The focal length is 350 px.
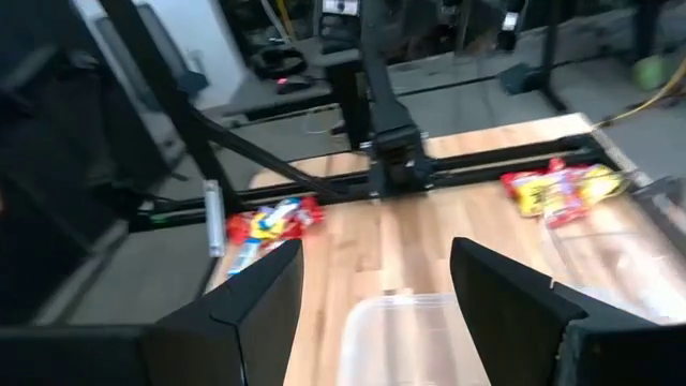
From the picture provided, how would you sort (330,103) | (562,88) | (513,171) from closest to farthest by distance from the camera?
(513,171), (330,103), (562,88)

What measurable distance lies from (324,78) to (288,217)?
552 mm

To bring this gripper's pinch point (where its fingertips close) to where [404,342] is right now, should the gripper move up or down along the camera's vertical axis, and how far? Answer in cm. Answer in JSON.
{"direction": "down", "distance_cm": 18.3}

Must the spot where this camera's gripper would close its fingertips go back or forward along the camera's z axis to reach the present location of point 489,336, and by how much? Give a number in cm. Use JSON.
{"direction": "back", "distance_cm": 2.6}

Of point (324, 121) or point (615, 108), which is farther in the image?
point (324, 121)

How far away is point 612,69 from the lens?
2461 mm

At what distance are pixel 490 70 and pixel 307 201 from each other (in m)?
2.73

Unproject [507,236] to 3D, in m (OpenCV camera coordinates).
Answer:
(0.254, 0.071, 0.559)

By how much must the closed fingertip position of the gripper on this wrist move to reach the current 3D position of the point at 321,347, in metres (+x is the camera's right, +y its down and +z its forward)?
(-0.051, 0.200, 0.377)

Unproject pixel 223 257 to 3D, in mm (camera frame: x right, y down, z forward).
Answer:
(-246, 127, 676)

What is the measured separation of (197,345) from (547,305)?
0.197 ft

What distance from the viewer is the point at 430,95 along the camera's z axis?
2797mm

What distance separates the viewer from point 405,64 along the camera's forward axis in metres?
3.42

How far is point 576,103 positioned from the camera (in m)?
2.25

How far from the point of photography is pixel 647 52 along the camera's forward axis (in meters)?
2.28

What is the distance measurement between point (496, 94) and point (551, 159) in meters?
2.15

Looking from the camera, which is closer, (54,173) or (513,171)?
(513,171)

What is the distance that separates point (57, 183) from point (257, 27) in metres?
2.26

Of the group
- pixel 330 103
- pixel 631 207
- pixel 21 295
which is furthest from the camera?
pixel 21 295

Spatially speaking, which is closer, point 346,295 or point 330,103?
point 346,295

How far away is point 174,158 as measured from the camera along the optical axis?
3.00 meters

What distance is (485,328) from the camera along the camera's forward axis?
0.280 feet

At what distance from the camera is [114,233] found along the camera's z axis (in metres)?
2.30

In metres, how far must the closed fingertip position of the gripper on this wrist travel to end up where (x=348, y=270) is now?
0.48

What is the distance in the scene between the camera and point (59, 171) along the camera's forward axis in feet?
6.62

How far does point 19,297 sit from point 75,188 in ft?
2.16

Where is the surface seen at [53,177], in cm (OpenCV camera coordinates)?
(-171.4, -8.7, 198.4)
